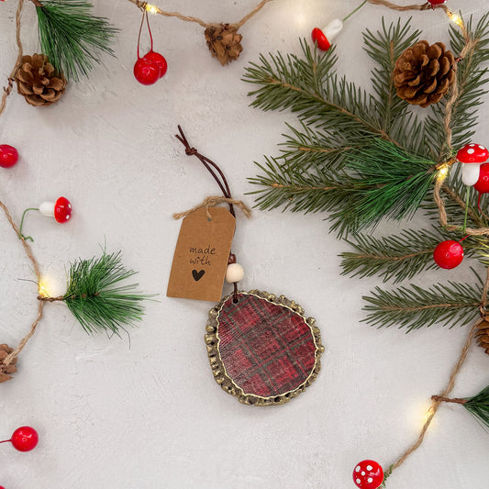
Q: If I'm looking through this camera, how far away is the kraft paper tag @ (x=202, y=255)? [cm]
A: 48.8 centimetres.
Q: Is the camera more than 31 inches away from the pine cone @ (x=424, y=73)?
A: No.
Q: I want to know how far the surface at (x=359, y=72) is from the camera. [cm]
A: 47.8 centimetres.
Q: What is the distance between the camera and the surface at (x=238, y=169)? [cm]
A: 49.1 centimetres.
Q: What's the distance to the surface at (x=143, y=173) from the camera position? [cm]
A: 49.7 centimetres.
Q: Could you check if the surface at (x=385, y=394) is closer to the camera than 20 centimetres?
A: No.
